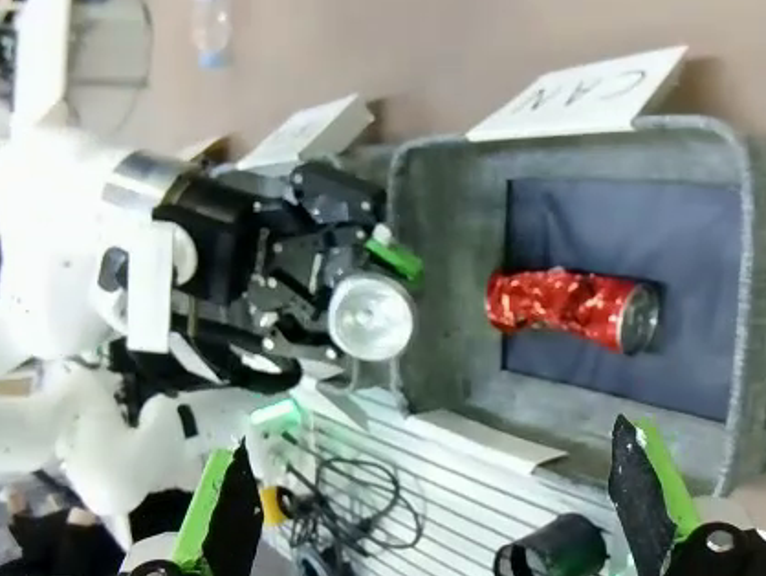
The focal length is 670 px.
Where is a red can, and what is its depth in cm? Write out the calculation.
Pixel: (574, 305)
Edge pixels: (568, 330), (578, 273)
Size in pixels = √((578 - 568)² + (330 - 273)²) = 58 px
Actual size ≈ 4.2 cm
Distance from the camera = focal length × actual size / size in pixels = 670 × 4.2 / 58 = 48.5 cm
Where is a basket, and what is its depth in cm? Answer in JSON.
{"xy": [765, 320], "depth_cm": 32.8}
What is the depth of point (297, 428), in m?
1.100
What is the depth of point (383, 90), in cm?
65.9
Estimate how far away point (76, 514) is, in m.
2.108
